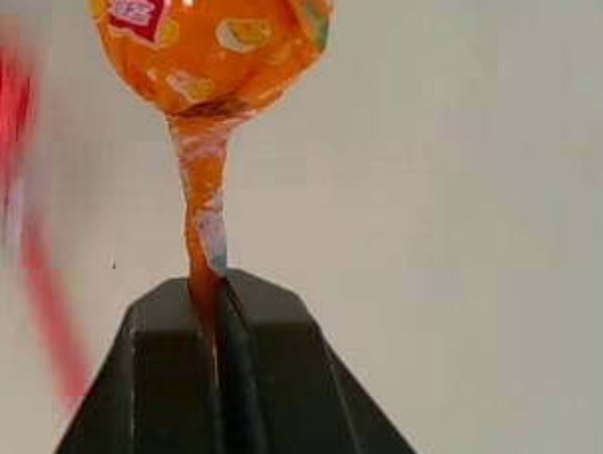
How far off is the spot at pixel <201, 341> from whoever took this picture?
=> Approx. 77 millimeters.
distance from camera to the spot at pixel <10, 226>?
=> Approx. 172 millimeters.
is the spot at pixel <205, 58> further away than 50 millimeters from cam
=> Yes.
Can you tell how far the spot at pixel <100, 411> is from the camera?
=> Approx. 69 millimeters.
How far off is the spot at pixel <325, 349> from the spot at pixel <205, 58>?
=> Approx. 38 millimeters.
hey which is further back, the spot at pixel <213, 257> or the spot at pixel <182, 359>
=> The spot at pixel <213, 257>.
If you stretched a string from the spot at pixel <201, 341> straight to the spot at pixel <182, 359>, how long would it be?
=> Approx. 4 millimeters.
